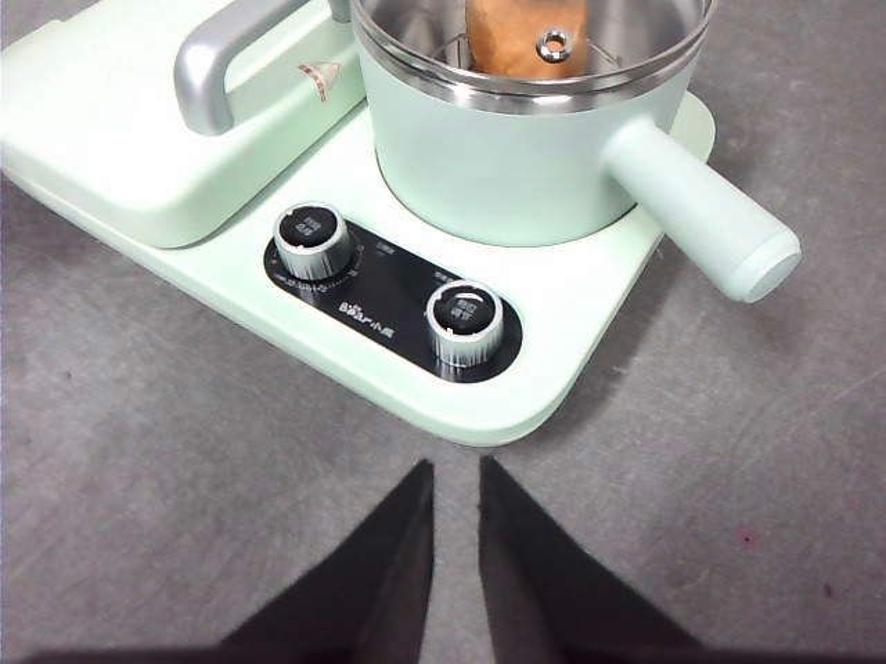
(1) Would pulling the lid at pixel column 100, row 141 toward the handle at pixel column 739, row 245 mean dragging it to the left in the image?
Solution: no
(2) With a gradient filter shading the lower part of the frame, which of the handle at pixel column 739, row 245 or the orange-brown potato at pixel column 505, row 28 receives heavier shading?
Solution: the handle
(3) If a scanner bar swept this photo starting at its right side, which would it pass over sooner, the handle at pixel column 739, row 245 or the orange-brown potato at pixel column 505, row 28?
Solution: the handle
(4) Viewed from the camera, which direction does the lid at pixel column 100, row 141 move if it trades places with the orange-brown potato at pixel column 505, row 28: right or left?
Solution: right
